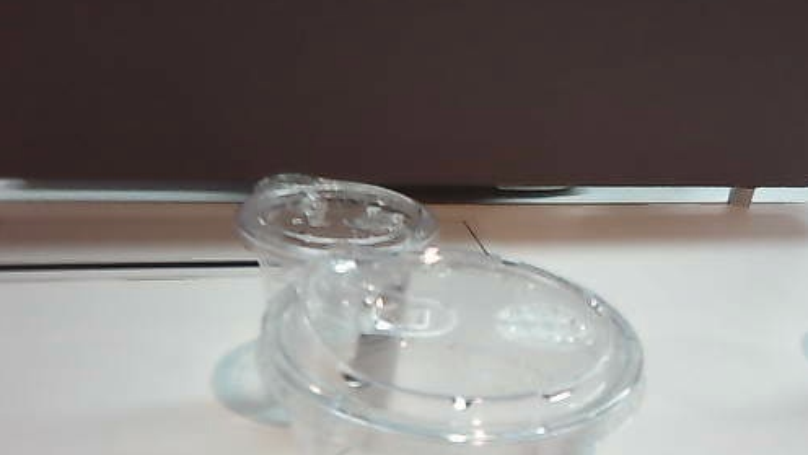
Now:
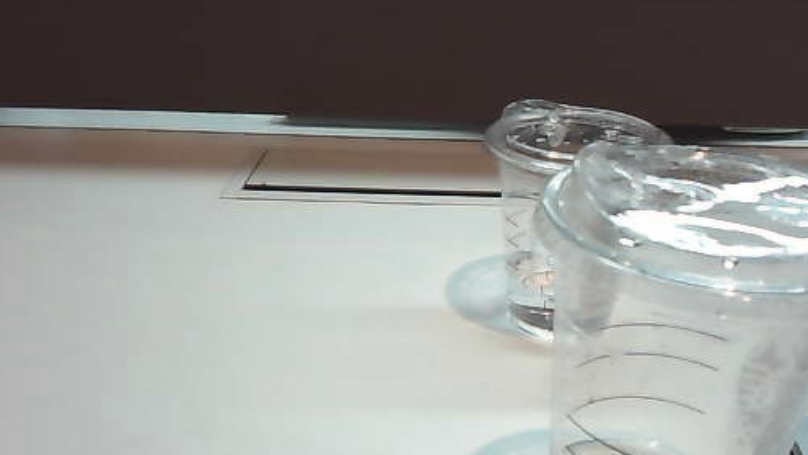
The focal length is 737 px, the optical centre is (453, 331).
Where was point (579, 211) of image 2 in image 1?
[304, 345]
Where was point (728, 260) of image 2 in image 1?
[460, 401]
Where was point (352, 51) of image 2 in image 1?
[96, 111]
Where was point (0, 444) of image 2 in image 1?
out of view
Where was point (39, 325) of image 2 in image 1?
out of view
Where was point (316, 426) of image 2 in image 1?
out of view
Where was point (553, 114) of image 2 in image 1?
[310, 190]
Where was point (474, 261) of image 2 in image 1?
[246, 343]
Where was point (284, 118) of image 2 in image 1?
[22, 182]
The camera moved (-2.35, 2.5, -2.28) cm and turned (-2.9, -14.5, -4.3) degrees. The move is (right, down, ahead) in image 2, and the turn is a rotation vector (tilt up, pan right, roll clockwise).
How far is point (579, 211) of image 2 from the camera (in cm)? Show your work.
In image 1: (304, 345)
Lens distortion: small
Without the rotation = (304, 345) rotated by (2.9, 14.5, 4.3) degrees = (493, 304)
Shift in y = 304 - 211 = 93 px
Pixels from centre = 304 - 331 = -27 px
Depth = (focal length * move down - pixels from centre * move ahead) / shift = (737 * 2.5 - (-27) * (-2.28)) / 93 = (1842.5 - 61.56) / 93 = 1780.94 / 93 = 19.1 cm
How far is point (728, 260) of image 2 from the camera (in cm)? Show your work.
In image 1: (460, 401)
Lens distortion: small
Without the rotation = (460, 401) rotated by (2.9, 14.5, 4.3) degrees = (646, 373)
Shift in y = 373 - 260 = 113 px
Pixels from centre = 373 - 331 = 42 px
Depth = (focal length * move down - pixels from centre * move ahead) / shift = (737 * 2.5 - 42 * (-2.28)) / 113 = (1842.5 - (-95.76)) / 113 = 1938.26 / 113 = 17.2 cm
